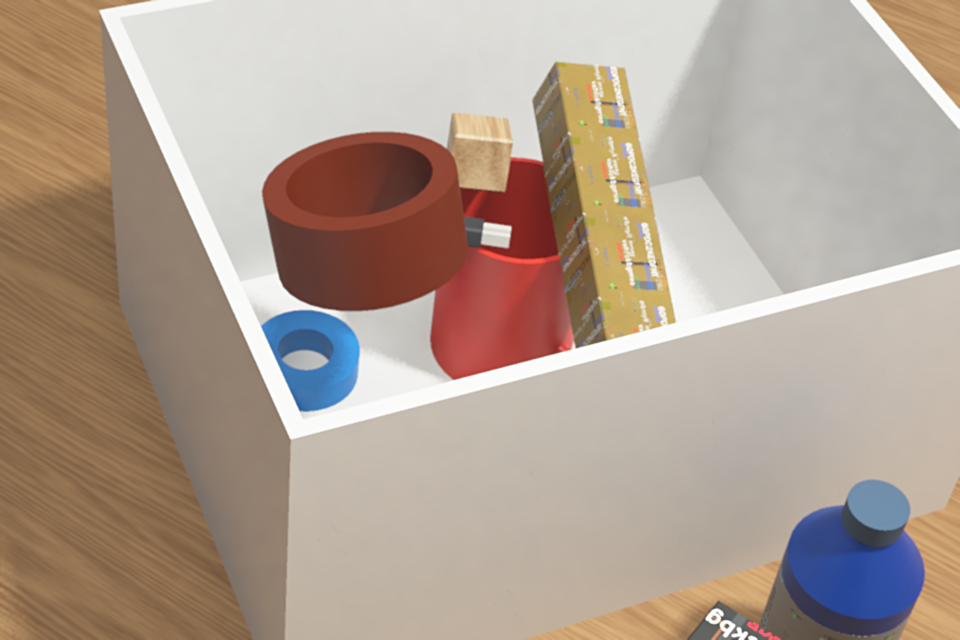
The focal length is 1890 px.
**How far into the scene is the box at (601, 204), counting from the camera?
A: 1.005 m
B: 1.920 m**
A

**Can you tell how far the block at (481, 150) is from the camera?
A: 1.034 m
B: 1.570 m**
A

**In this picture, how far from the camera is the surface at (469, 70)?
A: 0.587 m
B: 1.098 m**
B

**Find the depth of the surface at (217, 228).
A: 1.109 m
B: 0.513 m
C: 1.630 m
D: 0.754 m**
A

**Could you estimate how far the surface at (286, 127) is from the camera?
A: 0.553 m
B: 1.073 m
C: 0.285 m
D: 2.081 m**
B

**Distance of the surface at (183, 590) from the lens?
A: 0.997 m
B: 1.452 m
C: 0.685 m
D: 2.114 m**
A

